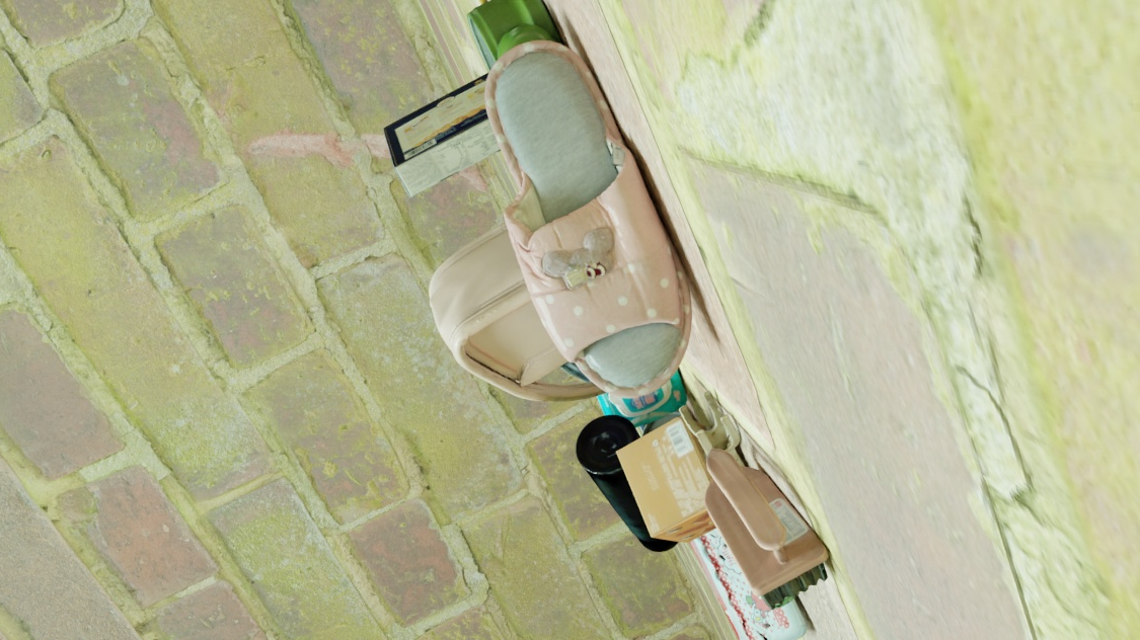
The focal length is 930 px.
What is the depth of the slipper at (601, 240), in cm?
68.5
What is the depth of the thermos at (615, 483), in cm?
105.1
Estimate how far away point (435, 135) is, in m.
1.124
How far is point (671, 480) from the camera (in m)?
0.864
